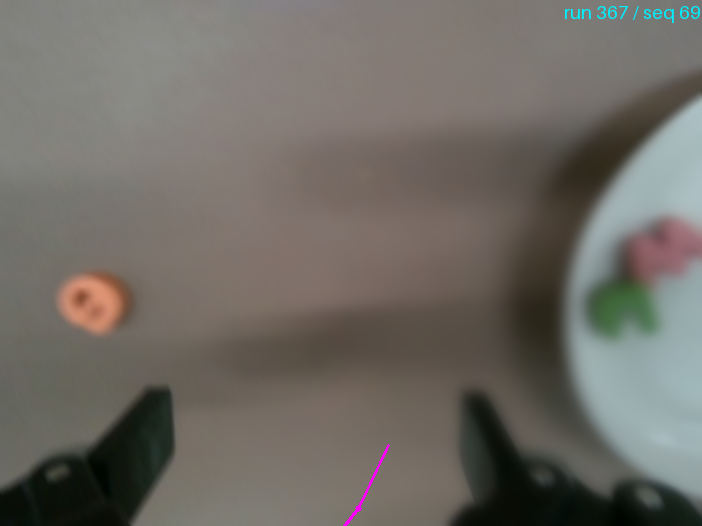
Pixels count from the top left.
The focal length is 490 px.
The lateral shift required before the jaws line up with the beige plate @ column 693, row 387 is 17.1 cm to the right.
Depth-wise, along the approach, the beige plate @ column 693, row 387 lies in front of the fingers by 5.9 cm.
